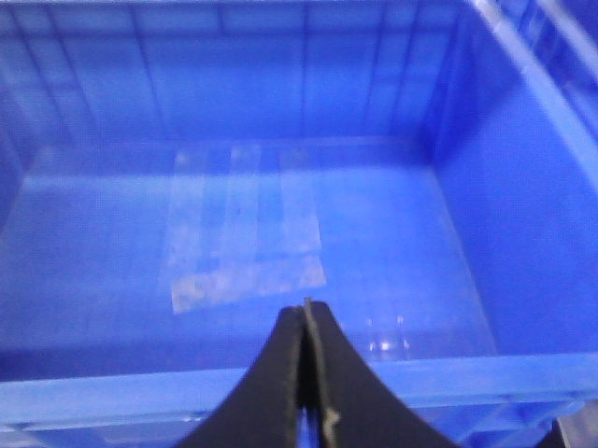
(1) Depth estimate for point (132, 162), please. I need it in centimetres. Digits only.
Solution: 46.4
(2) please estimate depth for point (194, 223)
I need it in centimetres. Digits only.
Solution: 42.0
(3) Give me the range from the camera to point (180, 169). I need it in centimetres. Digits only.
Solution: 46.0
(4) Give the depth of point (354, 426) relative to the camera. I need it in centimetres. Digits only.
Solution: 6.6
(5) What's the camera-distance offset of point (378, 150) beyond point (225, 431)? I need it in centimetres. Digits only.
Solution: 41.9
